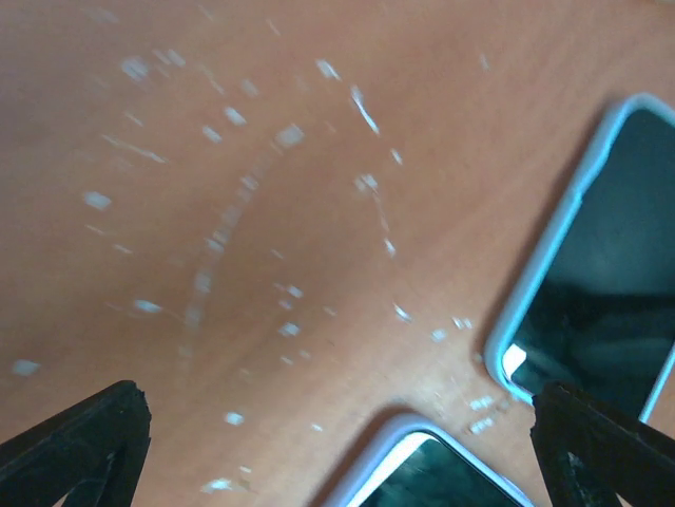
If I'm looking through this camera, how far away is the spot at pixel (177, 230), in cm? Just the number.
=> 16.5
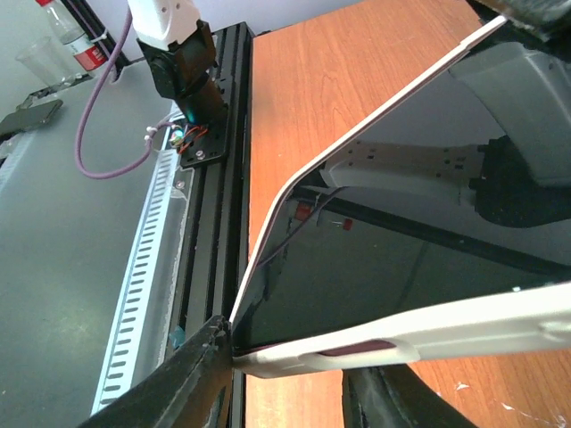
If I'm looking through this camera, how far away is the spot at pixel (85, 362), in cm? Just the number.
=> 35.9
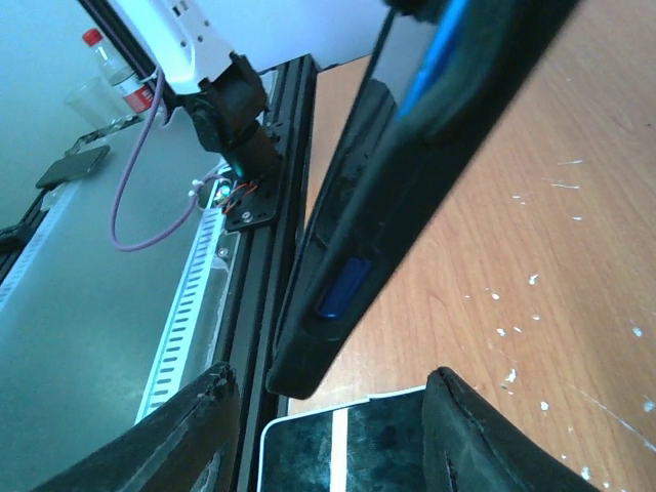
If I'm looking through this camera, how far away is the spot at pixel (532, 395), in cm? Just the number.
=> 26.3
